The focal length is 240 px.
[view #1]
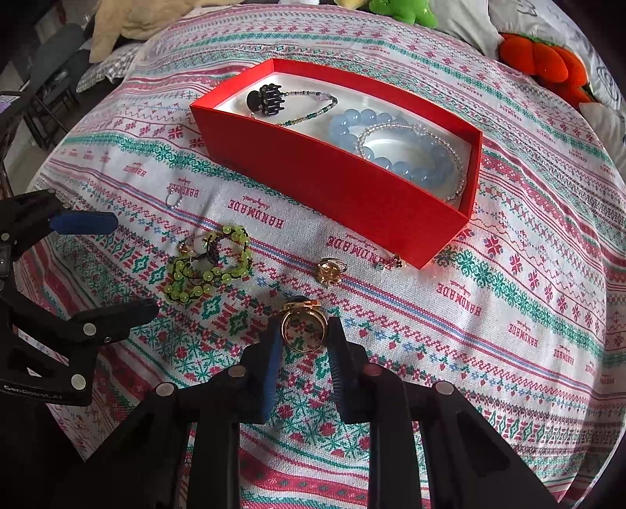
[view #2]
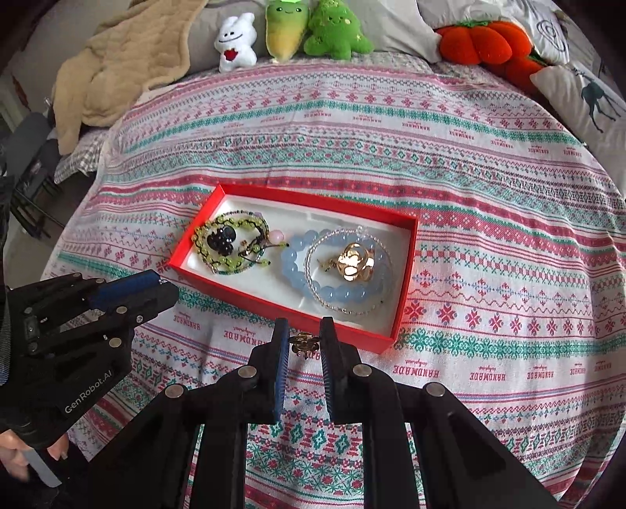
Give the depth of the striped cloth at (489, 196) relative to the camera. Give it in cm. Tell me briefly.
Approximately 22.1 cm.
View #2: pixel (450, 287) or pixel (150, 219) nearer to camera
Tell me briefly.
I'd say pixel (450, 287).
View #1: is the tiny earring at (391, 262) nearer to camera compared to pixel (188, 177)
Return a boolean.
True
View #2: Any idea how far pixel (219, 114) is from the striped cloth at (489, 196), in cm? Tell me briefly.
I'd say 45.9 cm.
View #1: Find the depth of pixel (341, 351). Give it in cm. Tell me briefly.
Its depth is about 9.3 cm.
